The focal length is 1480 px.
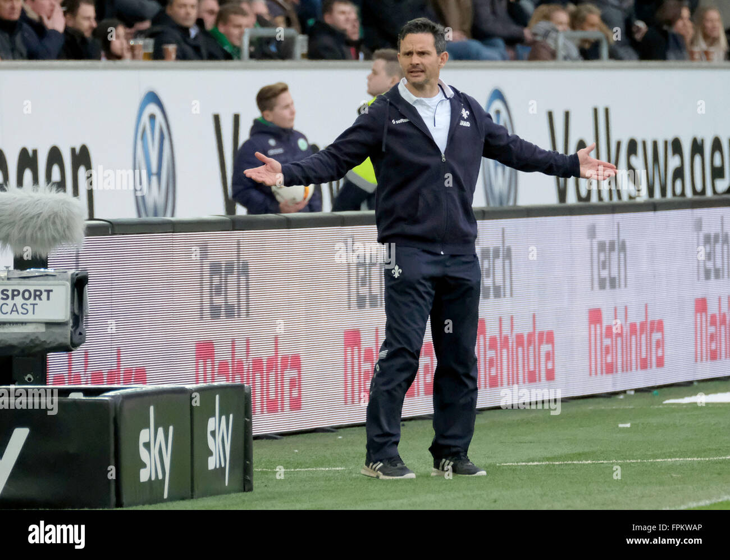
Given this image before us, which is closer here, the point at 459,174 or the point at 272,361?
the point at 459,174

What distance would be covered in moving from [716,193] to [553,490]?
9124 millimetres

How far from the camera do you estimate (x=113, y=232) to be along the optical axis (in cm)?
876

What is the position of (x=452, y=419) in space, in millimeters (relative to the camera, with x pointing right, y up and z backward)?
(422, -675, -7145)

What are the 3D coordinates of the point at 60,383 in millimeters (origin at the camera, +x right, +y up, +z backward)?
(-1732, -589, -8398)

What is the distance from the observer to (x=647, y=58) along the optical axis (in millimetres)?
16547

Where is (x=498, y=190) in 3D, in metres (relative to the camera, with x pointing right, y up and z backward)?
(1.27, 0.85, -14.06)

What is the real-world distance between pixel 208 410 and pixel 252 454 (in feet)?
1.64

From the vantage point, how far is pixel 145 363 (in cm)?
884

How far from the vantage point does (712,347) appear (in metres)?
12.4

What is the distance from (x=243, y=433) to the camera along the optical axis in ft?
22.4

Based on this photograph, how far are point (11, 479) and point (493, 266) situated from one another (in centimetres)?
540

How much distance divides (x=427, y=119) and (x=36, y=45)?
17.4ft

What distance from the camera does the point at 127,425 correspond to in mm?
6008

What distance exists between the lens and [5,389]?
6129mm

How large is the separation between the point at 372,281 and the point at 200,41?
326 cm

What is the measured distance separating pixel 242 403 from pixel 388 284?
888 millimetres

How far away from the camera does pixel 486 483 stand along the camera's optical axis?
6.79 meters

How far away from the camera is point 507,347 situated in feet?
35.5

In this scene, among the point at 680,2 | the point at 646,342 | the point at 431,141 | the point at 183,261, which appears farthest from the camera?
the point at 680,2
